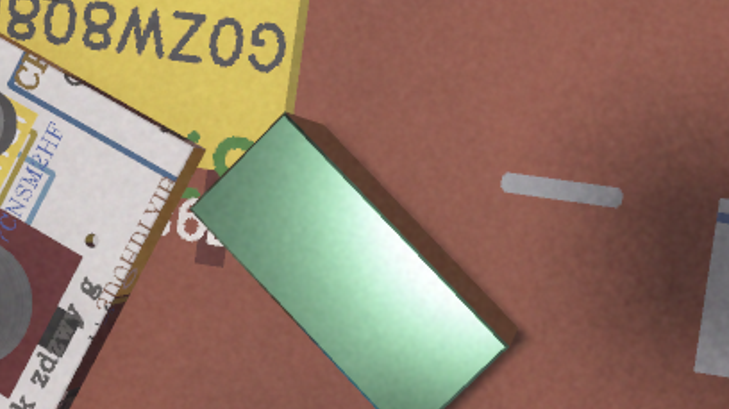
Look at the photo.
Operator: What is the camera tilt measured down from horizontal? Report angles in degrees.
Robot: 78
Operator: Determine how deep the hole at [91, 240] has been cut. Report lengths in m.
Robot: 0.005
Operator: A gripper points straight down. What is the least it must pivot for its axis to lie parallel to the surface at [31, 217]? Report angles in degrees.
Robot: 90
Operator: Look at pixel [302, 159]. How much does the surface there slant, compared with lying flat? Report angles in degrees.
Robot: 0
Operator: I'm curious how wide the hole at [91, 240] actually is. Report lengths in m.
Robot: 0.004
